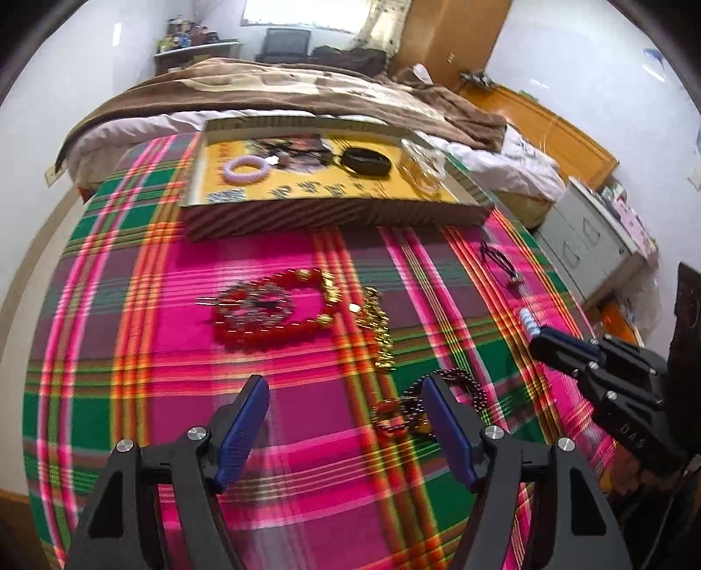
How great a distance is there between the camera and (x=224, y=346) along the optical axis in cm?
14.6

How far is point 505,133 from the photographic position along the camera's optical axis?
39.28 inches

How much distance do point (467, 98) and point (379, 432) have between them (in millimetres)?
2455

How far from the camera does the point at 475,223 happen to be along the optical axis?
0.286 m

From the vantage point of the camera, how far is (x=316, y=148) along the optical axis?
316mm

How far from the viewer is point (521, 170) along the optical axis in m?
0.795

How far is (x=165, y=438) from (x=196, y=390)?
0.034m

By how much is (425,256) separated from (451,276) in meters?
0.030

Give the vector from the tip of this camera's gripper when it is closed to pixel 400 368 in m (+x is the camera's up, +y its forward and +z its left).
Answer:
(-0.004, 0.034, -0.034)

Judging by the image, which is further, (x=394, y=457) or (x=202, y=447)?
(x=394, y=457)

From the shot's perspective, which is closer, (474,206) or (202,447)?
(202,447)

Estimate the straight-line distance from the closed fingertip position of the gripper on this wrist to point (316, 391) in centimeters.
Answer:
2.5

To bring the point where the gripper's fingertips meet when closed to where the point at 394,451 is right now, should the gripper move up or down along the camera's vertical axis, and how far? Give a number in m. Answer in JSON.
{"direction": "down", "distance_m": 0.045}

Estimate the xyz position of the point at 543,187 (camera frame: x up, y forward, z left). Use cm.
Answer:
(49.7, 82.3, -81.6)

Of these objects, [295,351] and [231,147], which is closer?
[295,351]

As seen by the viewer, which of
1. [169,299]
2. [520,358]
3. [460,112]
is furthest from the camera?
[460,112]

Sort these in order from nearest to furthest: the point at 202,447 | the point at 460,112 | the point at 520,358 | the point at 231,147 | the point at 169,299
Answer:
1. the point at 202,447
2. the point at 169,299
3. the point at 520,358
4. the point at 231,147
5. the point at 460,112

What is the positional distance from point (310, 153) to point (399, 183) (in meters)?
0.119

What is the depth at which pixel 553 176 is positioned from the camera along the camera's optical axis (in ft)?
2.822

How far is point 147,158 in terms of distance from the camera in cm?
24.8

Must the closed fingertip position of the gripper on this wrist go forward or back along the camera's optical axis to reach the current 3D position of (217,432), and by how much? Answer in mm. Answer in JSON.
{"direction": "back", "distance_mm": 56}

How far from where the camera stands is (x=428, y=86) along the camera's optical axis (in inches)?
54.11

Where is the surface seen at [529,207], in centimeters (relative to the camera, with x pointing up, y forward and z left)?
(40.6, 85.8, -73.7)

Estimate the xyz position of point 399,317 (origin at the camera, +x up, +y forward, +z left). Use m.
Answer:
(-0.007, 0.187, -0.036)

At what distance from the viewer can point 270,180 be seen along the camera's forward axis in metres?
0.246

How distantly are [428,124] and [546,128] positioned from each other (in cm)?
97.1

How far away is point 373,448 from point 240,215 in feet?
0.585
